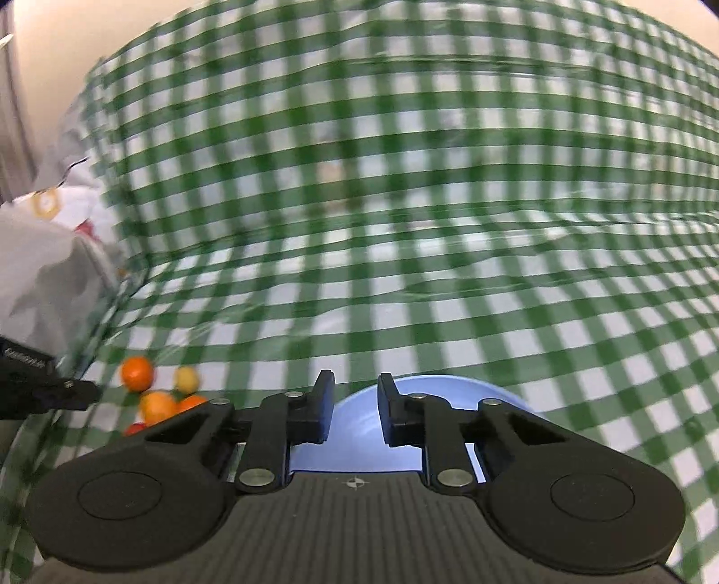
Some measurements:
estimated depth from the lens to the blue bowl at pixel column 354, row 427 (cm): 23.5
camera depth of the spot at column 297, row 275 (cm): 40.3
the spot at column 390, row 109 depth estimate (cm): 38.5
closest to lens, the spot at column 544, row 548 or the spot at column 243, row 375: spot at column 544, row 548
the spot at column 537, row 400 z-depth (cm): 23.7
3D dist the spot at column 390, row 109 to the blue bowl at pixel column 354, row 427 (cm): 37.8
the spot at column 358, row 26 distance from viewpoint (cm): 32.7
